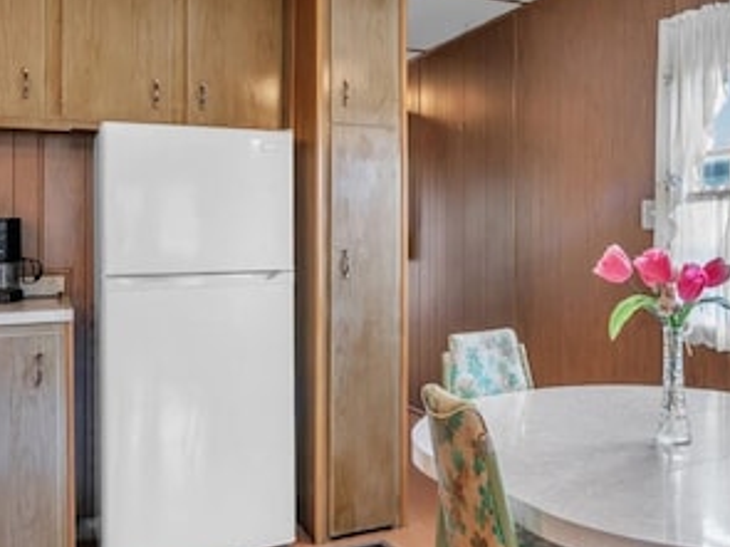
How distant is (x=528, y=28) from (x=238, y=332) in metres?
2.32

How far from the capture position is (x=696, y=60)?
2.93 m

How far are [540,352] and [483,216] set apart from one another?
3.45 feet

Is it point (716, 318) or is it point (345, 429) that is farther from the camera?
point (345, 429)

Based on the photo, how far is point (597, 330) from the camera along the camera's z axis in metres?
3.65

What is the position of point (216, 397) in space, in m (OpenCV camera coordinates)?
(-0.54, 0.48, 3.21)

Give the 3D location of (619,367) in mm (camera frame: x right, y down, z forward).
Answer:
(1184, 439, 3485)

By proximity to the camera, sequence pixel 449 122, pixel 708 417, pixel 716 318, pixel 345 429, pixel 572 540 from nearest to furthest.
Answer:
pixel 572 540 < pixel 708 417 < pixel 716 318 < pixel 345 429 < pixel 449 122

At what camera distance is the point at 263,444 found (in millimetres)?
3268

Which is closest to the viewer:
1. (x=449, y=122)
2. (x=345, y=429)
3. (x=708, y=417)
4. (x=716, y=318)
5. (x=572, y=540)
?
(x=572, y=540)

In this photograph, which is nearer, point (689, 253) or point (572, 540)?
point (572, 540)

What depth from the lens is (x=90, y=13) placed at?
11.3ft

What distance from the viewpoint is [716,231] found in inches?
113

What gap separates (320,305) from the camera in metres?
3.37

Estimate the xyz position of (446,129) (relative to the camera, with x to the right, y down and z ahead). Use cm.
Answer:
(57, -97, 529)

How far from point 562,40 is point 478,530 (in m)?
3.19

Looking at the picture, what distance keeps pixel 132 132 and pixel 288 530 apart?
166 centimetres

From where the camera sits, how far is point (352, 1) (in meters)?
3.39

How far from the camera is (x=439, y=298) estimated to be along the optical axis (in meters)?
5.43

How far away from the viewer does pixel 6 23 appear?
335 centimetres

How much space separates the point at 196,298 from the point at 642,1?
227 cm

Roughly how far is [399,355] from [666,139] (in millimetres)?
1477

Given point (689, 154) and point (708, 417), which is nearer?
point (708, 417)
